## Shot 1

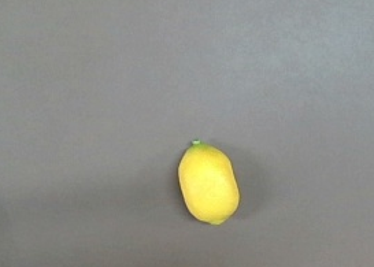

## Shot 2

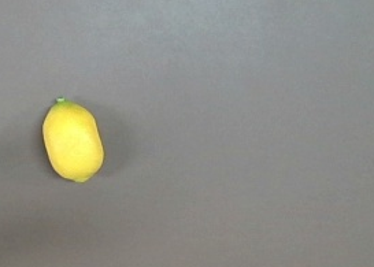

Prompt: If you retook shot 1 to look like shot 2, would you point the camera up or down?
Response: Down

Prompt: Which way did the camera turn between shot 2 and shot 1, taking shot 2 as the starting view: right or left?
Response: Left

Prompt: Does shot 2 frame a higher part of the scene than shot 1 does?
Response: No

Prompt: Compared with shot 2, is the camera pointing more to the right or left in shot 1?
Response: Left

